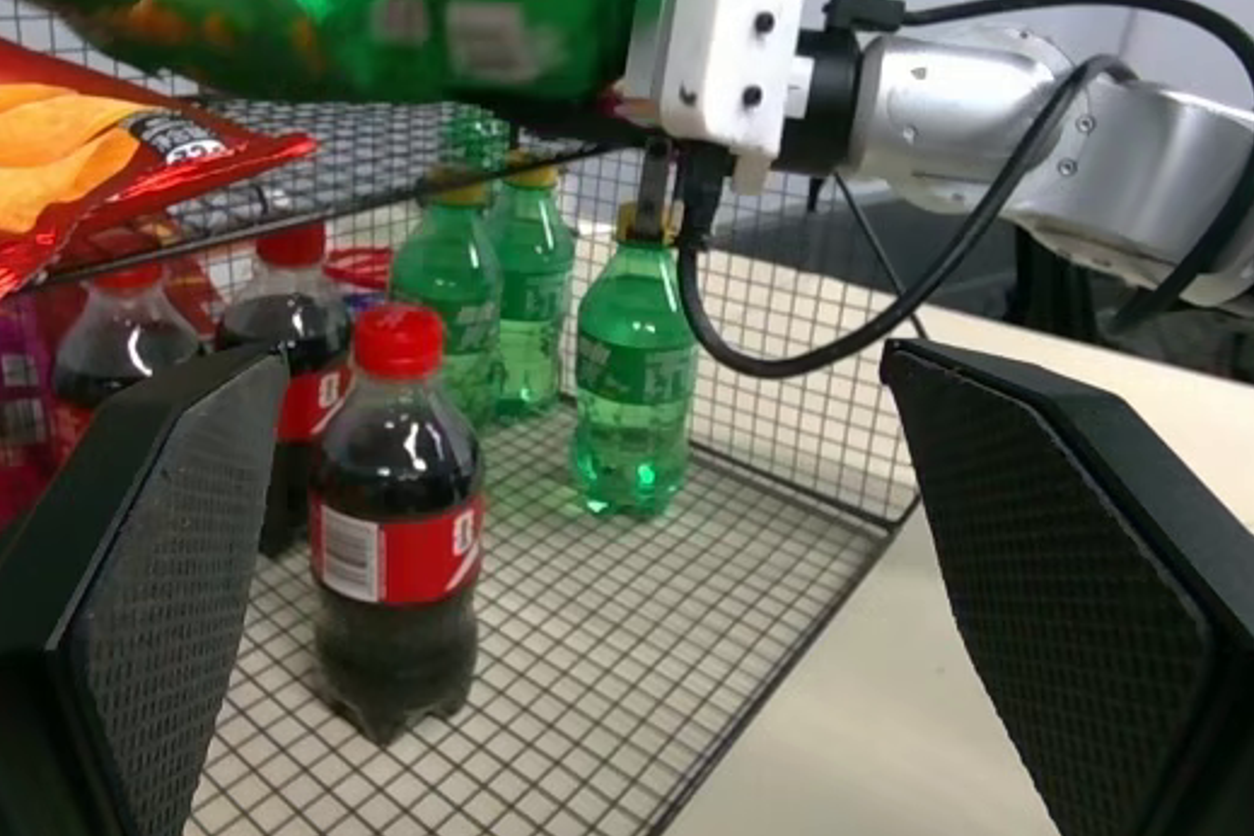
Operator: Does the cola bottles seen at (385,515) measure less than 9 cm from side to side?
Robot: yep
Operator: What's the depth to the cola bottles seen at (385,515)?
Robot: 30.2 cm
